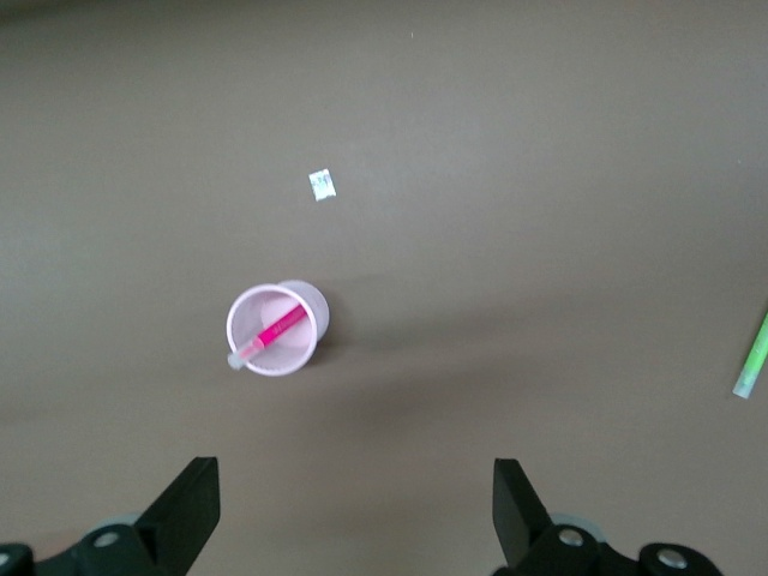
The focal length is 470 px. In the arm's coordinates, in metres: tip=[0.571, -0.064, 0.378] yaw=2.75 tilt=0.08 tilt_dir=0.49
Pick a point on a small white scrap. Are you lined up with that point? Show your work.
Small white scrap: at (321, 180)
Spot straight below the gripper: (395, 298)
Gap right in the image ≈ -0.081 m
Gap up in the image ≈ 0.135 m
Image right, in the arm's axes = (cos(yaw), sin(yaw)) = (cos(2.75), sin(2.75)) = (-0.924, 0.382)
Image up, in the arm's axes = (-sin(yaw), cos(yaw)) = (-0.382, -0.924)
Move = gap right * image right + gap up * image up = -0.081 * (-0.924, 0.382) + 0.135 * (-0.382, -0.924) = (0.023, -0.156) m
New position = tip + move = (0.571, -0.064) + (0.023, -0.156) = (0.594, -0.220) m
Distance to move = sqrt(0.023^2 + (-0.156)^2) = 0.158 m
Lined up (within 0.02 m)? 0.158 >= 0.02, so no
